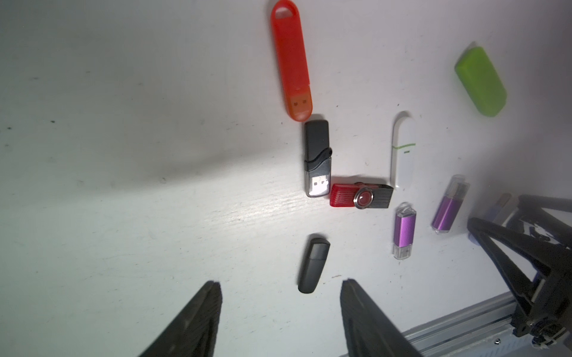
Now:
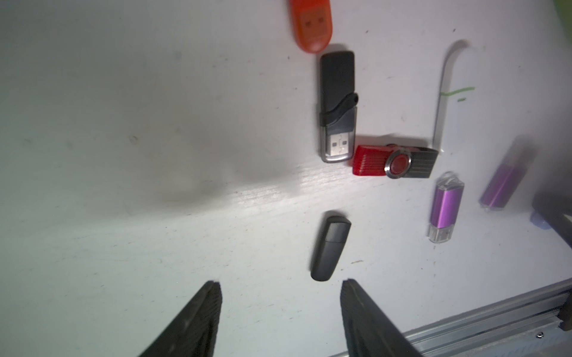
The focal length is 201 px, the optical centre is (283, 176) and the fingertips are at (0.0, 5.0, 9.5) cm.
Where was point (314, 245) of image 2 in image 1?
[300, 262]
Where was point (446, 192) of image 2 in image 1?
[403, 219]
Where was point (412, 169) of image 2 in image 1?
[374, 202]
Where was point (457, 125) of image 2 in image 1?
[406, 169]
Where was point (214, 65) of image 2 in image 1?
[228, 128]
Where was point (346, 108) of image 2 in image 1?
[323, 158]
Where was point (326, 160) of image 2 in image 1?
[309, 195]
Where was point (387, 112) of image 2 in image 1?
[354, 159]
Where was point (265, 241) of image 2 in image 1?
[261, 259]
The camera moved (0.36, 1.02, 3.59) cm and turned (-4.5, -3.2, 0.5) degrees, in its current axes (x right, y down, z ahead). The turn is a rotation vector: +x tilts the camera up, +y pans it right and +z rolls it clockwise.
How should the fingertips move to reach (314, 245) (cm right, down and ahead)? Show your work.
Same point in image 1: (300, 262)
Lens distortion: small
Corrected for the turn = (300, 262) rotated by (4.5, 3.2, -0.5) degrees = (311, 244)
Parallax in x = 311 - 314 = -3 px, too small to triangulate
Estimated depth ~ 14.9 cm
Right of the camera ~ 2.3 cm
Down from the camera ~ 4.8 cm
From the fingertips = (right, down, depth) - fingertips = (2.3, 4.8, 14.9) - (0.0, 5.0, 9.5) = (2.3, -0.2, 5.4) cm
Between the fingers? no
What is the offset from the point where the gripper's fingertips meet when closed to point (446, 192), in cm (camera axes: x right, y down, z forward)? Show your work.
Same point in image 1: (403, 219)
Lens distortion: small
Corrected for the turn = (403, 219) rotated by (4.5, 3.2, -0.5) degrees = (417, 203)
Parallax in x = 417 - 446 = -29 px
Pixels from centre = 417 - 283 = 134 px
Depth = (focal length * move right - pixels from centre * move ahead) / parallax = (201 * 0.36 - 134 * 3.59) / (-29) = (72.36 - 481.06) / (-29) = -408.7 / (-29) = 14.1 cm
Right of the camera = (x - centre x) * depth / focal length = (446 - 283) * 14.1 / 201 = 11.4 cm
Down from the camera = (y - centre y) * depth / focal length = (192 - 176) * 14.1 / 201 = 1.1 cm
From the fingertips = (right, down, depth) - fingertips = (11.4, 1.1, 14.1) - (0.0, 5.0, 9.5) = (11.4, -3.9, 4.6) cm
Between the fingers? no
